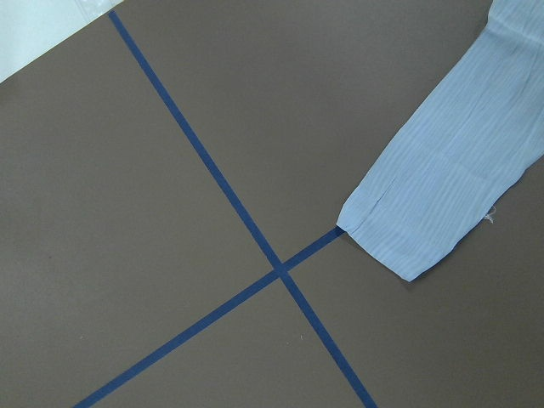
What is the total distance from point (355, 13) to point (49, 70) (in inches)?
15.19

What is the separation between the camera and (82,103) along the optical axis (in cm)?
48.3

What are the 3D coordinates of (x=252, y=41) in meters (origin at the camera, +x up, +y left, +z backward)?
(0.199, 0.025, -0.476)

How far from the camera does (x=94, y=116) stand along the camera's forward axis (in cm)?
47.7

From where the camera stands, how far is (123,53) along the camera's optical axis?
492 millimetres

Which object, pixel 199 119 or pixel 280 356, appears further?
pixel 199 119

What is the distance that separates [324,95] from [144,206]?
0.787 feet

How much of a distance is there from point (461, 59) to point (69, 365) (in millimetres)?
543

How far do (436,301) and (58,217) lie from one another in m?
0.423

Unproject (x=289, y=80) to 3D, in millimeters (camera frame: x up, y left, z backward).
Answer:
(147, -20, -460)

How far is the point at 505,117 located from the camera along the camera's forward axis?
42.4 centimetres

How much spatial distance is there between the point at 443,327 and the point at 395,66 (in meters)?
0.286

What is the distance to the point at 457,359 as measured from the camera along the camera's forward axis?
1.248 ft

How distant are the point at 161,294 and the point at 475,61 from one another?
0.431 m

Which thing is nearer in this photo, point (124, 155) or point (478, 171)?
point (478, 171)

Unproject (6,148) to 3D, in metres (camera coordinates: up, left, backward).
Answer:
(0.071, 0.325, -0.481)

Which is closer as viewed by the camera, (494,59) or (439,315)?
(439,315)

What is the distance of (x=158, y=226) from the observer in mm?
440

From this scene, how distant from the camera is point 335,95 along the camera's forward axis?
1.478ft

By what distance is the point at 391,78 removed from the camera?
0.448 metres

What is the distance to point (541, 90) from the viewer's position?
1.396 feet
